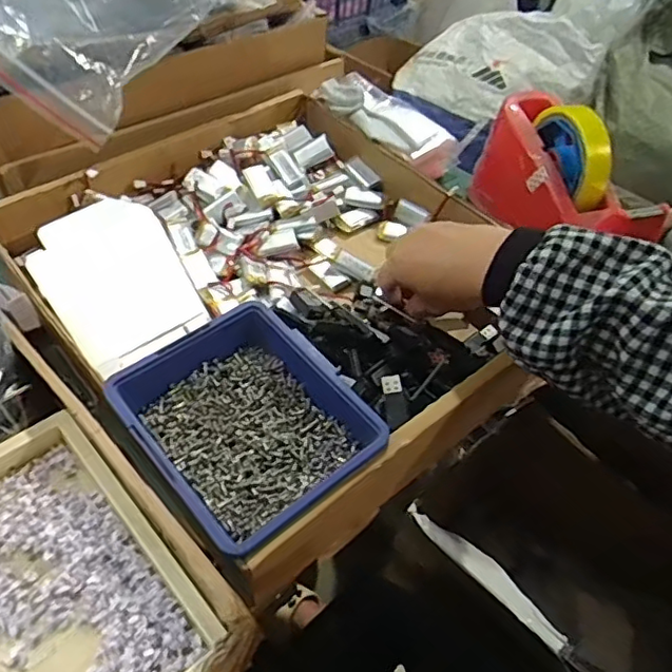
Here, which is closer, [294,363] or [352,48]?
[294,363]

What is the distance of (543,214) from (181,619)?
0.419m

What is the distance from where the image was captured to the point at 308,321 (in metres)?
0.467

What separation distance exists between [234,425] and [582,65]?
1.212 meters

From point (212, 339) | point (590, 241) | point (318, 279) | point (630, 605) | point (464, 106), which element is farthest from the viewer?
point (464, 106)

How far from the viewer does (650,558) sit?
3.006 ft

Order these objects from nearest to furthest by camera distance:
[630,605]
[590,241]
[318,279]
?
[590,241] < [318,279] < [630,605]

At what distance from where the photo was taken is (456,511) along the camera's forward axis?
3.476ft

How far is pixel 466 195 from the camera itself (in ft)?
2.093

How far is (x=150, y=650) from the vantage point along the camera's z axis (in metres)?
0.332

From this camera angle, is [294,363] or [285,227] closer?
[294,363]

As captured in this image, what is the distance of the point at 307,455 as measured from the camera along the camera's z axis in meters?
0.396

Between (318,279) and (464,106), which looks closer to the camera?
(318,279)

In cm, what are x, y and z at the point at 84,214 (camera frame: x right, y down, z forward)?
(-21.1, -10.2, 52.3)

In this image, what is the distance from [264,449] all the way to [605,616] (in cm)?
72.3

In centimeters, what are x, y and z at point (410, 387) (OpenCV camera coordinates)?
(5.5, 3.8, 46.3)

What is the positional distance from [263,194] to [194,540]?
335 millimetres

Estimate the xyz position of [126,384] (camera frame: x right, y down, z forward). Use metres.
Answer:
(-0.130, 0.030, 0.384)

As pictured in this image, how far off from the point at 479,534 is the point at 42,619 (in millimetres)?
836

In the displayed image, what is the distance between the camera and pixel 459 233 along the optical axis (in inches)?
17.13

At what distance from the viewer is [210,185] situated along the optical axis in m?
0.576

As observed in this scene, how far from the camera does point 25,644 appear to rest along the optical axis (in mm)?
333

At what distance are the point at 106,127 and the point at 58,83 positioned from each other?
0.046 meters
